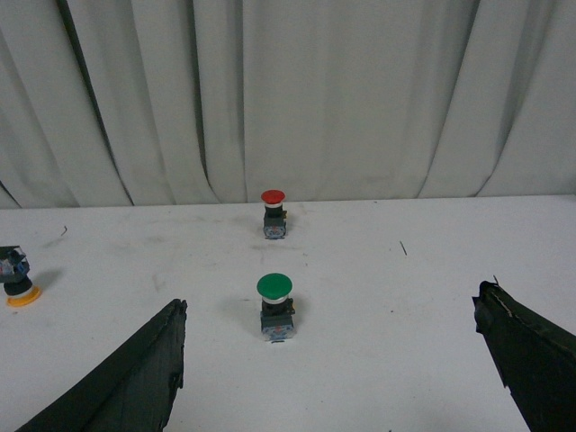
Could you tell me how far to the left or right the green button seen at x=274, y=285 is from the fingers, in inches? -> 0.9 in to the left
Along the direction of approach, how far does the green button seen at x=274, y=285 lie ahead of the tips, in inches? -> 8.6 in
